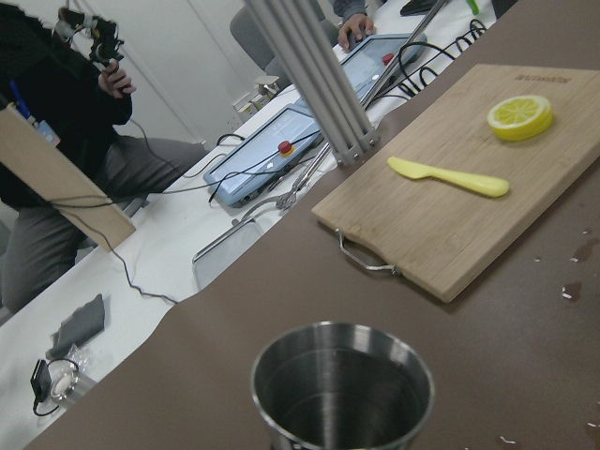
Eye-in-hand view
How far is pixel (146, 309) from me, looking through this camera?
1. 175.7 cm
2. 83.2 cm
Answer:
2
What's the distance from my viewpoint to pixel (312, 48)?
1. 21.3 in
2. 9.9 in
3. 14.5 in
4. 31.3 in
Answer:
1
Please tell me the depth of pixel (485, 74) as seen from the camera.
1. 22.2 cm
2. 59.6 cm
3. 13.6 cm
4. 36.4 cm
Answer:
2
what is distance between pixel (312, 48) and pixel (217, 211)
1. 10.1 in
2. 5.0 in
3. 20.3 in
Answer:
3
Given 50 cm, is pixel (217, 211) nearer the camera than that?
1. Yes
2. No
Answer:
2
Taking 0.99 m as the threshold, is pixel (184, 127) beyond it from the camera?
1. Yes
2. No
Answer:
1
